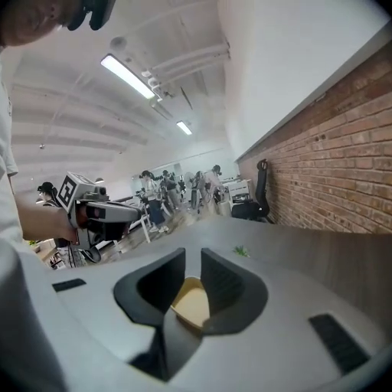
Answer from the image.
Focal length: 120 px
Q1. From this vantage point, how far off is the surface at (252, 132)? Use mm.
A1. 1494

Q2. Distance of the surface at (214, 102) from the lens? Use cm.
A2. 273.0

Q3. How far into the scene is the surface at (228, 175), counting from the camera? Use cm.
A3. 474.1

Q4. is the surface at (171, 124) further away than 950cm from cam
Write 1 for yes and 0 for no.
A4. 0

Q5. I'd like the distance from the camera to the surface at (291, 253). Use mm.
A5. 341

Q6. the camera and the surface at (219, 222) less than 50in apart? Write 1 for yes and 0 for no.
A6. 1

